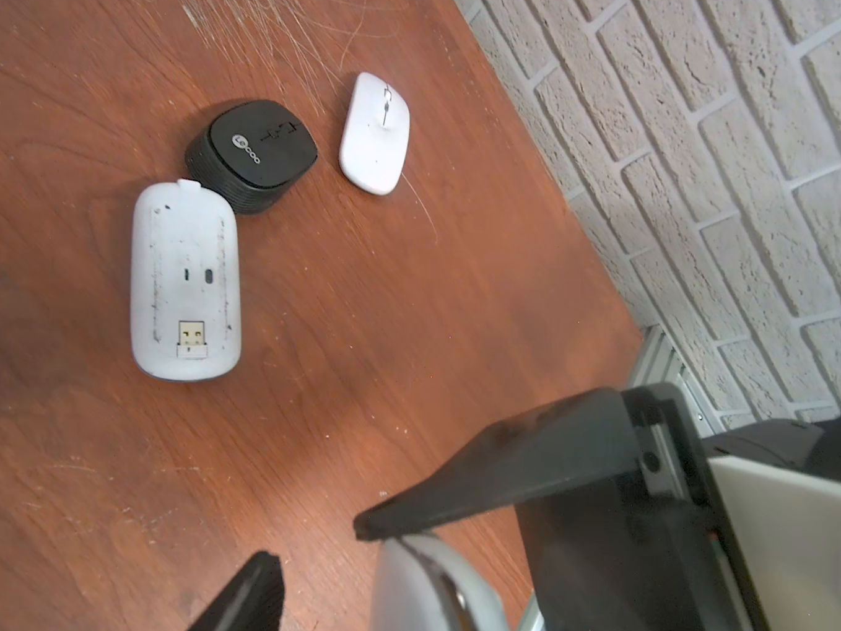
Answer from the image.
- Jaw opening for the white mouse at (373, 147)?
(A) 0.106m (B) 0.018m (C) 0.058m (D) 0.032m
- (C)
